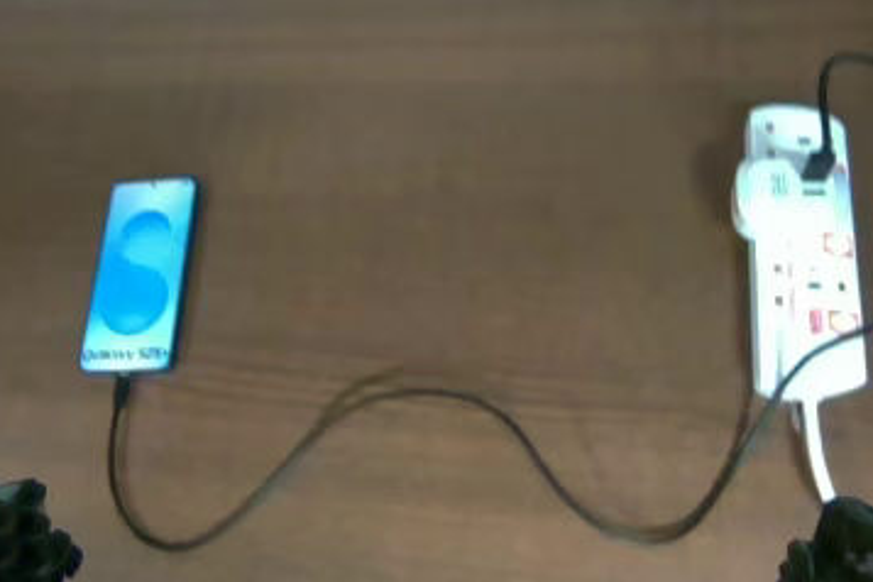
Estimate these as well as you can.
Which vertical edge of the frame is the closest one to the white adapter, right or left?
=> Right
Scanning the picture right to left like Arabic text, which would you reach first, the white adapter or the phone?
=> The white adapter
If this photo were printed on thin paper and viewed from the back against a light, which side would the phone be on, right or left?
=> Right
